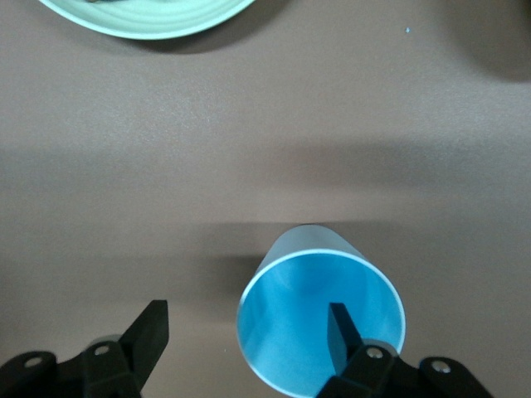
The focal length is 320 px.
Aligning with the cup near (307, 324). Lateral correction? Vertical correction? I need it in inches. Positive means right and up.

1.4, -0.8

